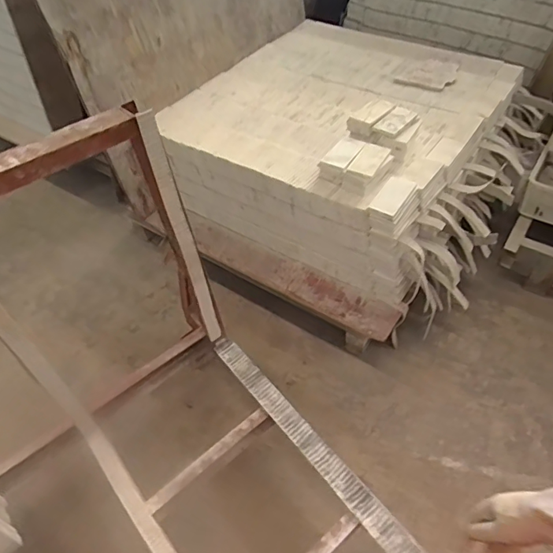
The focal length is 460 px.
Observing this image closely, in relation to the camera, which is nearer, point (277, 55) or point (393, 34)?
point (277, 55)

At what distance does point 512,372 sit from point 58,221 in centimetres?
180.3

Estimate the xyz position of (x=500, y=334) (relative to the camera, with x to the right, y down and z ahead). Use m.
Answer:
(0.731, 0.190, 1.506)

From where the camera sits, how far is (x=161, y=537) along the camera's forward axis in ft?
3.301

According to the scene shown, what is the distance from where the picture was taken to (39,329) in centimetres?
169.3

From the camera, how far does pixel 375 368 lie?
1.415 m

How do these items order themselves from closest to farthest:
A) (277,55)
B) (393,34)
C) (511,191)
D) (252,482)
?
(252,482) < (511,191) < (277,55) < (393,34)

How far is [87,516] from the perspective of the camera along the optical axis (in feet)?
3.958

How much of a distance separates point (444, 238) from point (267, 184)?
1.869ft

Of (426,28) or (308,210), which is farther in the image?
(426,28)

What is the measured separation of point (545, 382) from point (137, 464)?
1196 millimetres

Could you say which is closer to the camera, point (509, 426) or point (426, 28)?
point (509, 426)

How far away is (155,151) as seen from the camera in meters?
0.898

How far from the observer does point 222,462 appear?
48.24 inches

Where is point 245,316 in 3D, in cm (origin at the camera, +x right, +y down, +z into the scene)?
(-10.4, 13.5, 156.6)

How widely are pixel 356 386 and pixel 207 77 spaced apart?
1193 millimetres

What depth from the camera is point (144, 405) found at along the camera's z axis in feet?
4.268

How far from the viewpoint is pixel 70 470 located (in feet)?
3.926

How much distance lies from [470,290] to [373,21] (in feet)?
4.071

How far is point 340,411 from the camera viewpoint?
132.2 cm

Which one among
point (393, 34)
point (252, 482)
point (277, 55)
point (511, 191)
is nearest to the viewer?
point (252, 482)

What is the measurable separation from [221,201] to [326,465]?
88.7cm

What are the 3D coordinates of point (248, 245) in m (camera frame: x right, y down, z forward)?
(-0.095, -0.108, 1.589)
